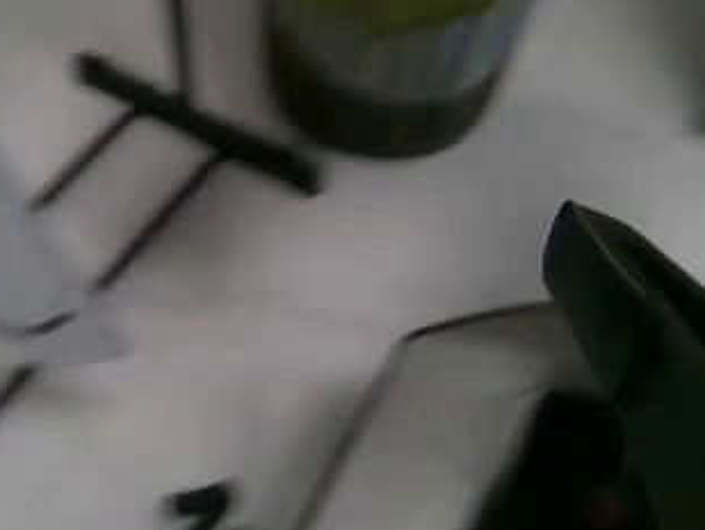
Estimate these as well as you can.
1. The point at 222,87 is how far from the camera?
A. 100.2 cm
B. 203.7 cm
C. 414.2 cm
A
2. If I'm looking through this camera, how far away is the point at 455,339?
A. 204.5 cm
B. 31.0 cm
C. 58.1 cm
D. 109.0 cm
C
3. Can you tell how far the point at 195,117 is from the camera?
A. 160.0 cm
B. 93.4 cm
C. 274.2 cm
B
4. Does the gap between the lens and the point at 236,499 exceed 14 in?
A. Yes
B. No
A
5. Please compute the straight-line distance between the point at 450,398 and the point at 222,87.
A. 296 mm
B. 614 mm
B
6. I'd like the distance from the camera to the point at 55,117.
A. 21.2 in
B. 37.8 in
B
